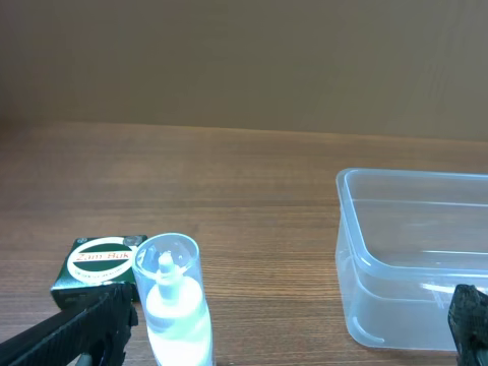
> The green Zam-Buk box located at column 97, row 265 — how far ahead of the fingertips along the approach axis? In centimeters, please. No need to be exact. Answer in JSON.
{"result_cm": 15}
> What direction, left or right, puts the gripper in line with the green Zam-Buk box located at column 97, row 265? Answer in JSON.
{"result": "left"}
